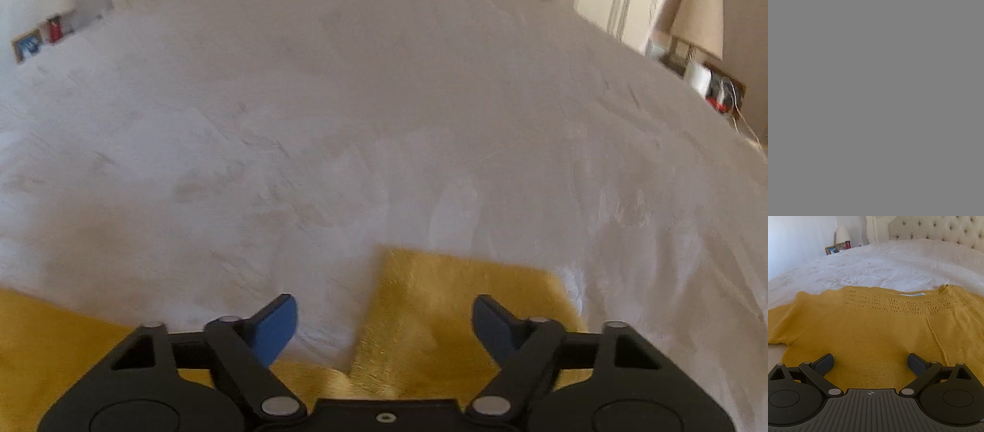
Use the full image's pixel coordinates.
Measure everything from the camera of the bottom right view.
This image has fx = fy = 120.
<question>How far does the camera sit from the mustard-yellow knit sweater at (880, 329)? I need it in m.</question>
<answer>0.154 metres</answer>
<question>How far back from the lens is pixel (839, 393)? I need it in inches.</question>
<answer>2.2 inches</answer>
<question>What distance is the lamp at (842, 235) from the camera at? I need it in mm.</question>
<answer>1097 millimetres</answer>
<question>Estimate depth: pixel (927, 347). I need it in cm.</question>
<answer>13.3 centimetres</answer>
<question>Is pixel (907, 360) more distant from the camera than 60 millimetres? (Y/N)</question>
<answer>Y</answer>
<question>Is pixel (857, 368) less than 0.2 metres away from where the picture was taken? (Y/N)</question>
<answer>Y</answer>
